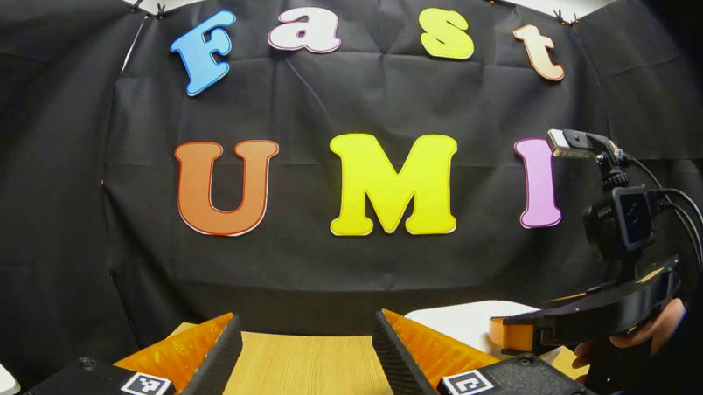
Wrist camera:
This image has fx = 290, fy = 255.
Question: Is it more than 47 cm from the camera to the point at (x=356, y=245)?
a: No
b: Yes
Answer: b

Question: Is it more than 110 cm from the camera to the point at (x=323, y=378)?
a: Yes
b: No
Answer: b

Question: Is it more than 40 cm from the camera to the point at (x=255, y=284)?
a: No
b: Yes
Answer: b

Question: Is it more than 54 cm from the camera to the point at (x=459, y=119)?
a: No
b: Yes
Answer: b

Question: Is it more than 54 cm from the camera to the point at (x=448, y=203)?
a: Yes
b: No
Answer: a

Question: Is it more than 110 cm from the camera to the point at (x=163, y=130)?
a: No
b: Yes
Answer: a

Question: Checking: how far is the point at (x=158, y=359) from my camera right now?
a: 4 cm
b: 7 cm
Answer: b

